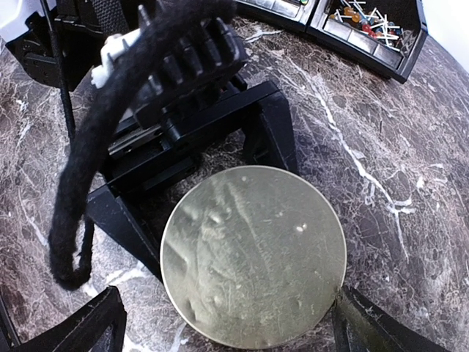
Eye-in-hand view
1. The gold-rimmed round lid closer than 2 inches to the fingertips?
Yes
